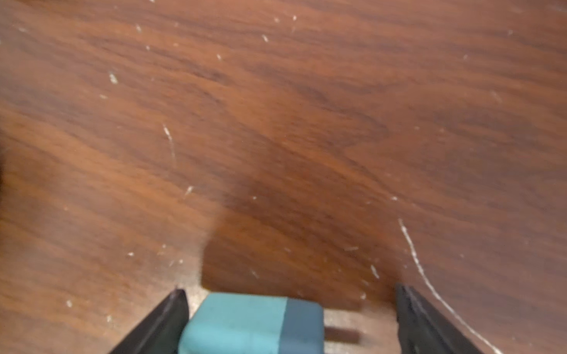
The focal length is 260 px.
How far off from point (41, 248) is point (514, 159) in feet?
0.586

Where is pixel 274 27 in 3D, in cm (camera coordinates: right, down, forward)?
(-0.3, -4.8, 8.6)

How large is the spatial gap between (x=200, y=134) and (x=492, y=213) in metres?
0.103

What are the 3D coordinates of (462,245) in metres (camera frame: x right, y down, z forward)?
(0.061, 0.021, 0.092)

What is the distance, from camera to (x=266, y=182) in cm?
9.4

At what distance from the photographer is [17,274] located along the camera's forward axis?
4.31 inches

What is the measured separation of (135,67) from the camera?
0.091m

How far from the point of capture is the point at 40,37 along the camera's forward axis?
0.302ft

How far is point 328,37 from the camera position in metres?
0.085

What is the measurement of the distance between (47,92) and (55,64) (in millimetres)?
10

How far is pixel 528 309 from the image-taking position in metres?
0.094

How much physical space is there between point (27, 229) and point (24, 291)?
2.6 centimetres

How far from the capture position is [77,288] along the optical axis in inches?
4.25

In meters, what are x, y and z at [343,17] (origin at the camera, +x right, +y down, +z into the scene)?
(0.020, -0.049, 0.083)

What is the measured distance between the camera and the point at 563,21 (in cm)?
7.8

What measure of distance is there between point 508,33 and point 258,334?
0.379 feet

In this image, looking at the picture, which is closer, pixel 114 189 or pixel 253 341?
pixel 253 341

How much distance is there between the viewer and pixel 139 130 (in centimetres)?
9.5

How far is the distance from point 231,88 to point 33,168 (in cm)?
8.6
